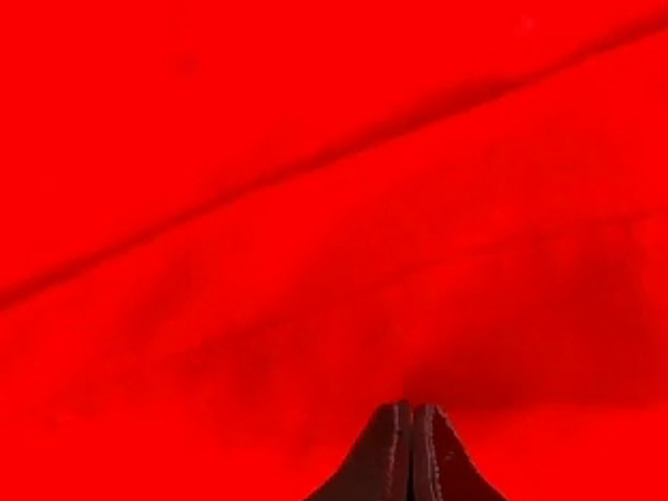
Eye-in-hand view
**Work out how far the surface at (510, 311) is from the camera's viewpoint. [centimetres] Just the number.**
14.2

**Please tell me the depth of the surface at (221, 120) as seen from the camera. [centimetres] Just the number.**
14.0

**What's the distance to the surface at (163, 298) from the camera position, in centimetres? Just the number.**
14.9

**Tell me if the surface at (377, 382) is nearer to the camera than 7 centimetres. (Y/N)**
N

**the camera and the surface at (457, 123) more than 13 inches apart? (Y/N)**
N

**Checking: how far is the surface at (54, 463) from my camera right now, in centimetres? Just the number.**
16.3

